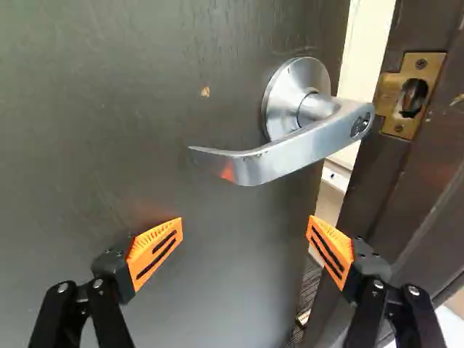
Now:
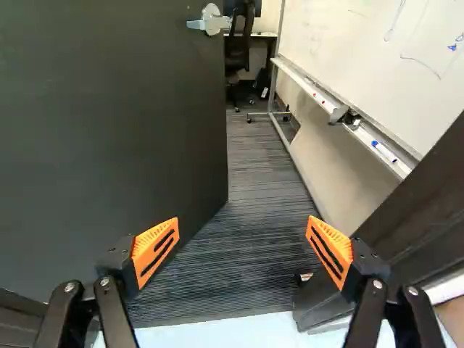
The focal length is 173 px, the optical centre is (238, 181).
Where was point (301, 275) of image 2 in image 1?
[301, 318]
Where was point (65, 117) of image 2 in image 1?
out of view
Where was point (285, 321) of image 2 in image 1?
out of view
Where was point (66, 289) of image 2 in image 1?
on the gripper
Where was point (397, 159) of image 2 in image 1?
[335, 174]
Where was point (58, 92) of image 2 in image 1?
out of view
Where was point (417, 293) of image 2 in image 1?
on the gripper
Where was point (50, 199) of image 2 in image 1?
out of view
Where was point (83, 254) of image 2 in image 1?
out of view
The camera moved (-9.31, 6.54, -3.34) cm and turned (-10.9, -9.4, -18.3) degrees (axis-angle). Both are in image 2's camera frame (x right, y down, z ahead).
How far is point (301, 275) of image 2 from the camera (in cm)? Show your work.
In image 1: (301, 318)
Lens distortion: small
Corrected for the turn = (301, 318) rotated by (10.9, 9.4, 18.3) degrees = (285, 292)
Parallax in y = 292 - 275 = 17 px
Pixels from centre = 292 - 181 = 111 px
Depth = (focal length × move down - pixels from centre × move ahead) / parallax = (173 × 6.54 - 111 × (-3.34)) / 17 = (1131.42 - (-370.74)) / 17 = 1502.16 / 17 = 88.4 cm
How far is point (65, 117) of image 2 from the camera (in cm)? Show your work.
In image 1: out of view, so can't triangulate
Depth by eye ≈ 36.2 cm
